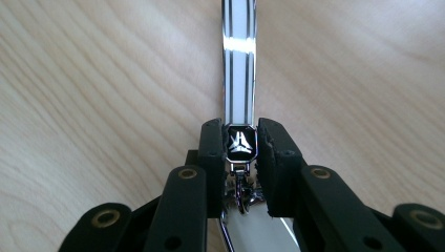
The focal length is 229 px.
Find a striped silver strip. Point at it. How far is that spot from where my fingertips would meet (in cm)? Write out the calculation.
Where the fingertips would meet: pixel (240, 139), depth ≈ 11.2 cm
Striped silver strip: pixel (239, 79), depth ≈ 9.8 cm
Ahead = object depth - fingertip depth = 9.8 - 11.2 = -1.4 cm
Right of the fingertips ≈ -0.1 cm
Down from the fingertips ≈ -2.7 cm
Distance = √(ahead² + right² + down²) = √((-1.4)² + (-0.1)² + (-2.7)²) = 3.0 cm
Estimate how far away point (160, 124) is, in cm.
12.2
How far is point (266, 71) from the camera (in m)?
0.131
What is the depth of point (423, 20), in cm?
14.3
